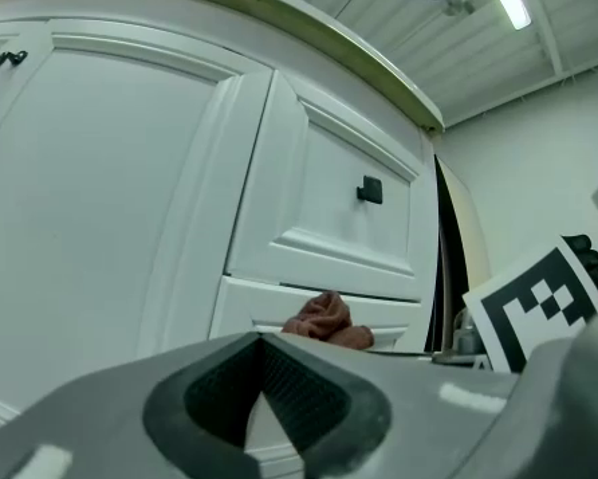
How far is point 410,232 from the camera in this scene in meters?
0.289

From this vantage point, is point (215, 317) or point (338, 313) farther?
point (338, 313)

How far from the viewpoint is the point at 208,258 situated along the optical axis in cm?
13.9

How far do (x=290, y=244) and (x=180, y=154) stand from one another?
0.120 meters

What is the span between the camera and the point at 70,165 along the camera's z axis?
0.283 ft

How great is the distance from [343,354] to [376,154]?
0.252 metres

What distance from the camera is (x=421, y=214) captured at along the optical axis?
30.8cm

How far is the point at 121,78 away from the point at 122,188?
11.2 cm

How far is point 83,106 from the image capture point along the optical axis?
0.088 meters

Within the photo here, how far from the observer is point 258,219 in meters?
0.163

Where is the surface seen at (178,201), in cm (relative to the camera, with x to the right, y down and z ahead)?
(-8.8, -2.8, 13.1)

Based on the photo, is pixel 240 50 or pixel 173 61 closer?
pixel 173 61

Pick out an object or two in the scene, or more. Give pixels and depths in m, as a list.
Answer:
- cloth (326, 321): 0.149 m

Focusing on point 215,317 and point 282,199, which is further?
point 282,199

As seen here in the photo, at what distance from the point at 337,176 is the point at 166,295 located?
20.2cm

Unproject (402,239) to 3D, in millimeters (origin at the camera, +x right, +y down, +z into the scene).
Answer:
(146, 1, 279)

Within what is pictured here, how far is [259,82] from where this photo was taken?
173mm

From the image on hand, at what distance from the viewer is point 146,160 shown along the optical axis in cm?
12.0
